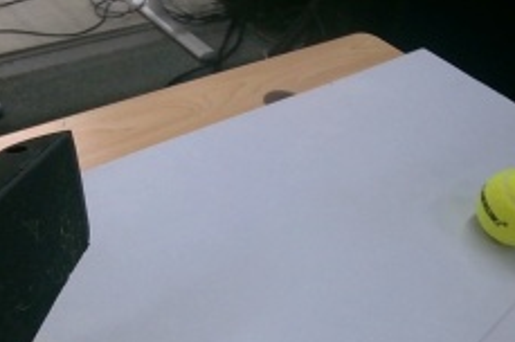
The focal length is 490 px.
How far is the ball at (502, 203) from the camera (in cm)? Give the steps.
Actual span ≈ 6.0 cm
Edges: (494, 239), (510, 169)
Span in the image = √((510 - 494)² + (239 - 169)²) = 72 px
Distance = focal length · actual span / span in the image = 490 · 6.0 / 72 = 40.8 cm
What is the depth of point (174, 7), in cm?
220.0
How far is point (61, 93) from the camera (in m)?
1.612
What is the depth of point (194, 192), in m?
0.408
